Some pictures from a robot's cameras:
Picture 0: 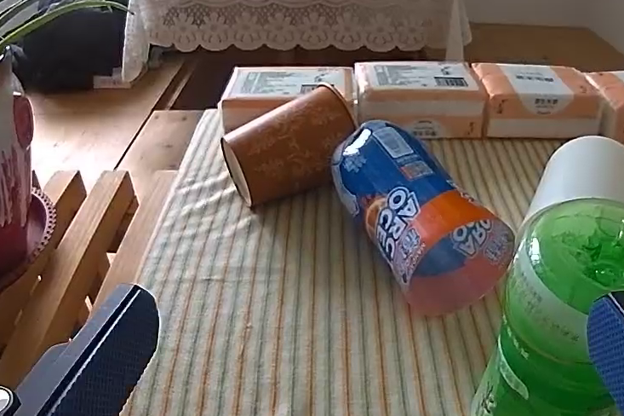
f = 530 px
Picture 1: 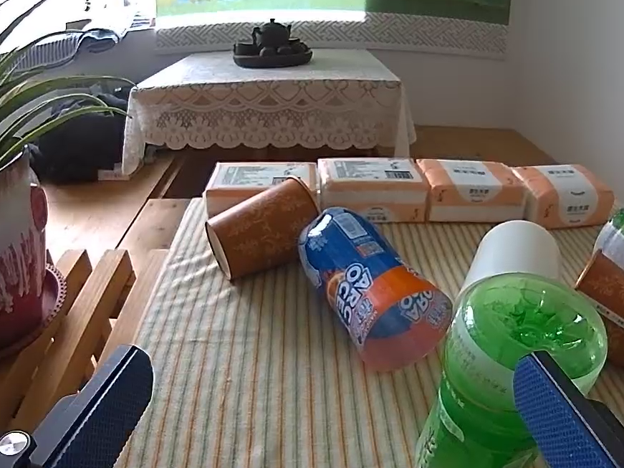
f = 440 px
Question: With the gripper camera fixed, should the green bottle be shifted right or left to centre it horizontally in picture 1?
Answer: left

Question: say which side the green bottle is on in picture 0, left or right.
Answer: right

